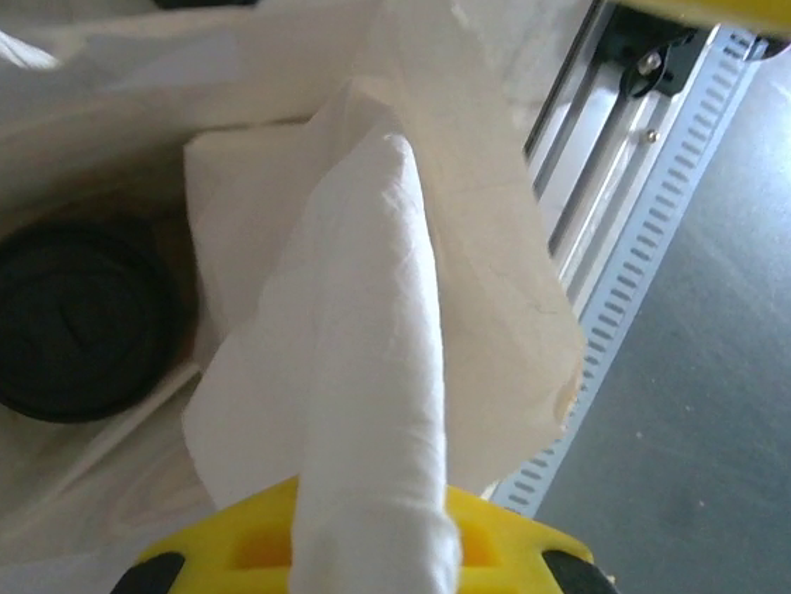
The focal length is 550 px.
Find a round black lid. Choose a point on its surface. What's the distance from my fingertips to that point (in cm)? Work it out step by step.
Where the fingertips would meet: pixel (359, 492), depth: about 9.3 cm
Round black lid: pixel (71, 317), depth: about 22.6 cm
Forward = object depth - fingertip depth = 22.6 - 9.3 = 13.3 cm
Right of the fingertips: about -11.8 cm
Down from the fingertips: about -2.1 cm
Distance = sqrt(forward^2 + right^2 + down^2) = sqrt(13.3^2 + (-11.8)^2 + (-2.1)^2) = 17.9 cm
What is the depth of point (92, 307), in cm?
22.8
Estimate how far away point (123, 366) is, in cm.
23.4
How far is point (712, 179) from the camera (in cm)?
42.0
